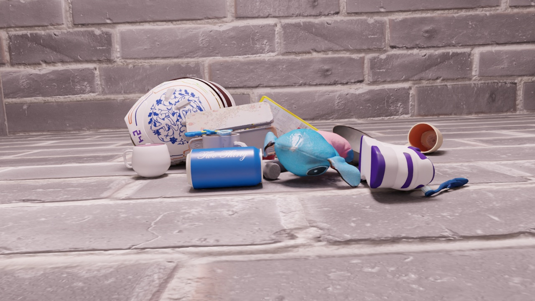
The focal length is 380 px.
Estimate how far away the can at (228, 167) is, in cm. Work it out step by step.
Opposite edges: (186, 169), (261, 165)
Actual span across the line of sight ~ 15.0 cm
Span in the image = sqrt((261 - 186)**2 + (169 - 165)**2) = 75 px
Distance = focal length * actual span / span in the image = 380 * 15.0 / 75 = 76.0 cm
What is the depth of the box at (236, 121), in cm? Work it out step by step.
Opposite edges: (186, 130), (273, 118)
Actual span across the line of sight ~ 21.7 cm
Span in the image = sqrt((273 - 186)**2 + (130 - 118)**2) = 88 px
Distance = focal length * actual span / span in the image = 380 * 21.7 / 88 = 93.7 cm
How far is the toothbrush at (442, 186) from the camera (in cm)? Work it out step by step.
Opposite edges: (424, 192), (468, 180)
Actual span across the line of sight ~ 7.9 cm
Span in the image = sqrt((468 - 424)**2 + (192 - 180)**2) = 46 px
Distance = focal length * actual span / span in the image = 380 * 7.9 / 46 = 65.3 cm
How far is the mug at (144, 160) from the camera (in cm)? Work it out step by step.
Opposite edges: (123, 160), (170, 160)
Actual span across the line of sight ~ 11.3 cm
Span in the image = 170 - 123 = 47 px
Distance = focal length * actual span / span in the image = 380 * 11.3 / 47 = 91.4 cm
